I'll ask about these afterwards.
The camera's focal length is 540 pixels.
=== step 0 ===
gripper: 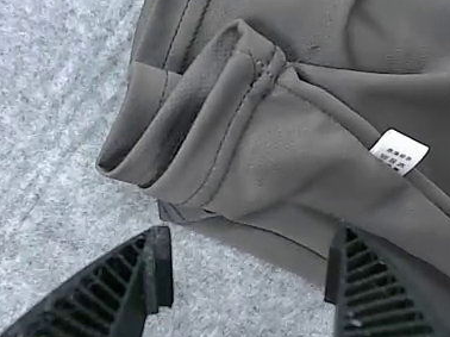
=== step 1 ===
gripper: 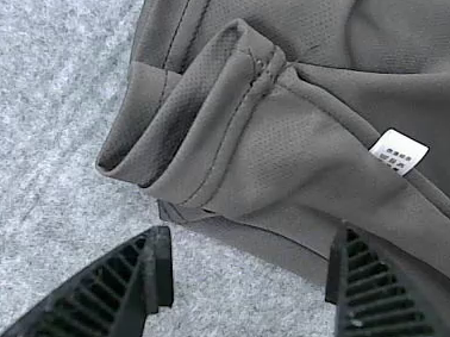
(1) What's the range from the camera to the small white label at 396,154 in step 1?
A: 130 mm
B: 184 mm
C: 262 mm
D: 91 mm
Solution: B
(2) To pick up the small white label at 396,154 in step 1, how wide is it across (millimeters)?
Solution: 11 mm.
